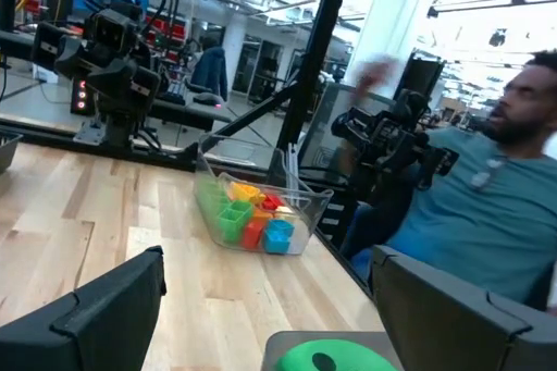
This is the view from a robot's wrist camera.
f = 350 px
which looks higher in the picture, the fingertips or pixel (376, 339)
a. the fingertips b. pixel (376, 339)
a.
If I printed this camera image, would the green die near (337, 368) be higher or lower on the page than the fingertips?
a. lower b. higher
a.
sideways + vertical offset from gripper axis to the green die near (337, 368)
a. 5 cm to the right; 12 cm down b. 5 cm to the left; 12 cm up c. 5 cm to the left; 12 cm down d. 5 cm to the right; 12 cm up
a.
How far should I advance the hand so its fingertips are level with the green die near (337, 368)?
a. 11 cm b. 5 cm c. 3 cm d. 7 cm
d.
